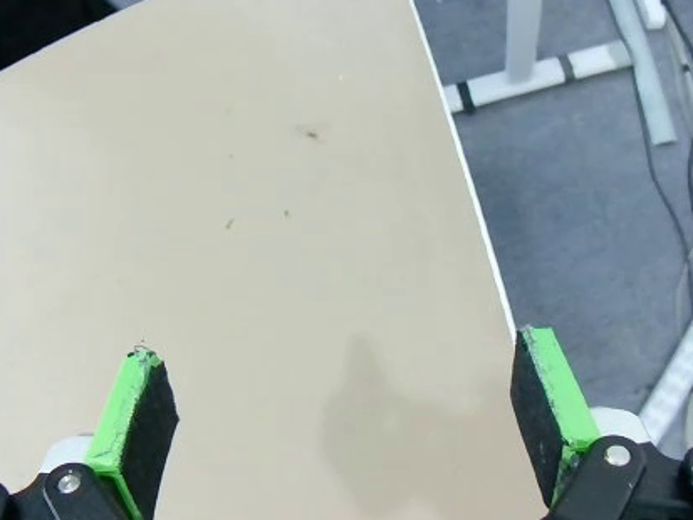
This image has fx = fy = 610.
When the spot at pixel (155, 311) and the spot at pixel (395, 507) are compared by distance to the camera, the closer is the spot at pixel (395, 507).
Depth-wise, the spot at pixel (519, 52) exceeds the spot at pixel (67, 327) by 806 mm.
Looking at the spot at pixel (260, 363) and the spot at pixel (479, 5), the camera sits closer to the spot at pixel (260, 363).
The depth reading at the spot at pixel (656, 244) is 1106 mm.
